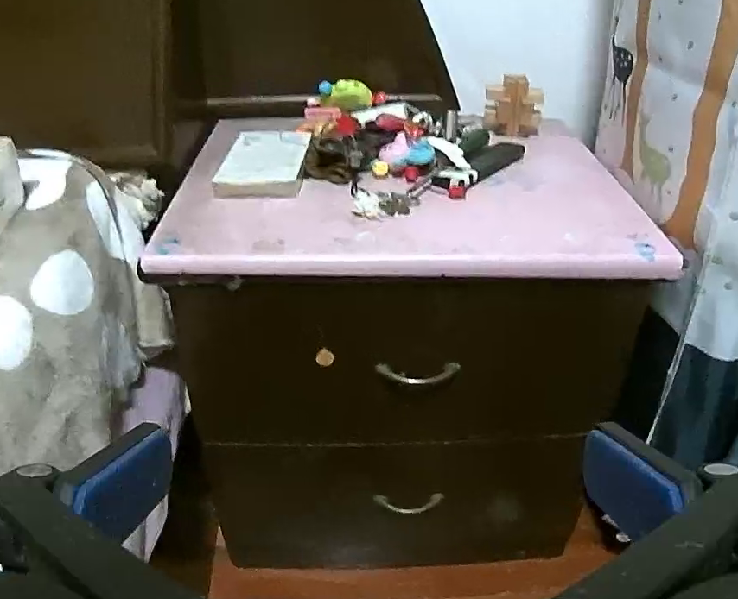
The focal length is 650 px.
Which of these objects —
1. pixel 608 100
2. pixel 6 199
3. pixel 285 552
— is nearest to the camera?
pixel 6 199

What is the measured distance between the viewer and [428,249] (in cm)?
52.9

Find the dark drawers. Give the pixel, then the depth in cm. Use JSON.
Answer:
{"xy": [416, 368], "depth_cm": 59.3}

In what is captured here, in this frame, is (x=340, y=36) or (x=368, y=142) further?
(x=340, y=36)

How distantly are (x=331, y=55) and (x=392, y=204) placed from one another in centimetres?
30.0

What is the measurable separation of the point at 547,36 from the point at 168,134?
1.662ft

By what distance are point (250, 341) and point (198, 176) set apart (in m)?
0.201

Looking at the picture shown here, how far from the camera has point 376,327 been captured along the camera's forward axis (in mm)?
563

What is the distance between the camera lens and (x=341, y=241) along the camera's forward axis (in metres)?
0.538

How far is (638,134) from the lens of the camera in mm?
601

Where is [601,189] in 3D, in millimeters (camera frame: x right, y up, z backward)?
(244, 115, -643)

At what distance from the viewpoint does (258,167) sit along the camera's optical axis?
635 mm

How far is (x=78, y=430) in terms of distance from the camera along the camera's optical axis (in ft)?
1.479

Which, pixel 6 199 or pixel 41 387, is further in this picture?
pixel 6 199

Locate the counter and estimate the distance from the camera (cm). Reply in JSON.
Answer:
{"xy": [472, 226], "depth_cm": 56.7}

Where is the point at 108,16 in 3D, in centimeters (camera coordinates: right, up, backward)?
(-28.4, 30.4, -61.4)

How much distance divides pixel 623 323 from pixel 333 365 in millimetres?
273

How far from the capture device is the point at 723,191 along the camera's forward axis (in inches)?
19.52

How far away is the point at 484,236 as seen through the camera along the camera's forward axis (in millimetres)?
550
